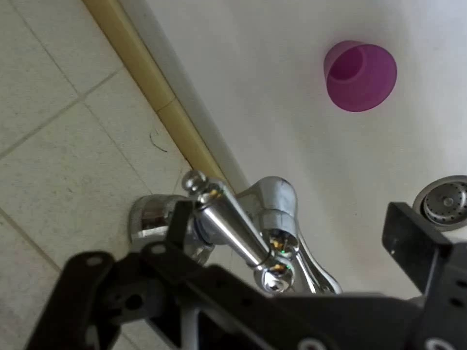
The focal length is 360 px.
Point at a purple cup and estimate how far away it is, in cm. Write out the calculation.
Location: (358, 64)
Opposite edges: (324, 76), (396, 76)
Apparent span = 396 - 324 = 72 px
True span ≈ 7.9 cm
Depth = focal length · true span / apparent span = 360 · 7.9 / 72 = 39.5 cm
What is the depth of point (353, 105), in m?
0.42
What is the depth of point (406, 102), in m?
0.49
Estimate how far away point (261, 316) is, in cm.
7.8
